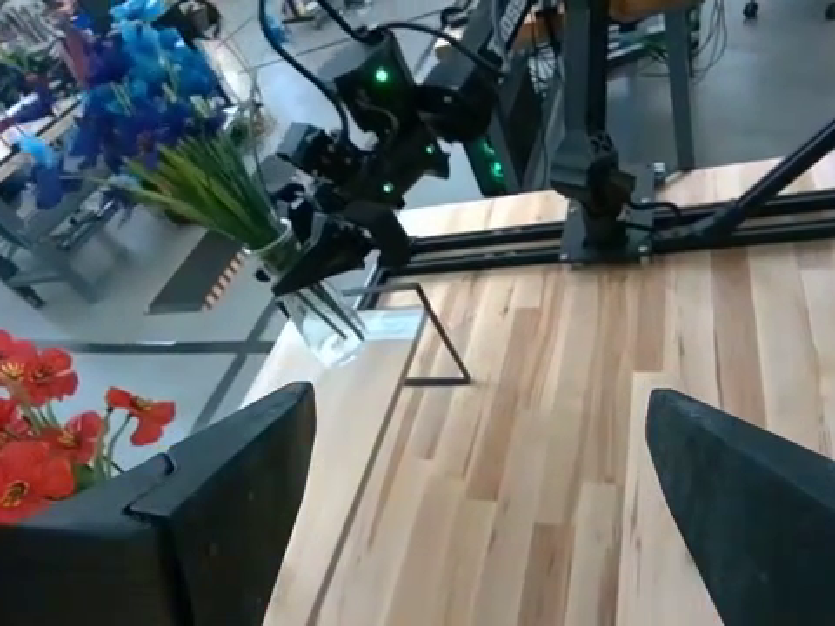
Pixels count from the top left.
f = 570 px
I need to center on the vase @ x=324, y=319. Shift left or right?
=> Left.
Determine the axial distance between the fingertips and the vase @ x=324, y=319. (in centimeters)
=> 40.7 centimeters.
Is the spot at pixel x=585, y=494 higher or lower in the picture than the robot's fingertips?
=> Lower.
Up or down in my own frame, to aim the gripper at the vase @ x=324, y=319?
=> Down.
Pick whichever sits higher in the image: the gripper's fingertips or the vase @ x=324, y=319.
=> The vase @ x=324, y=319.
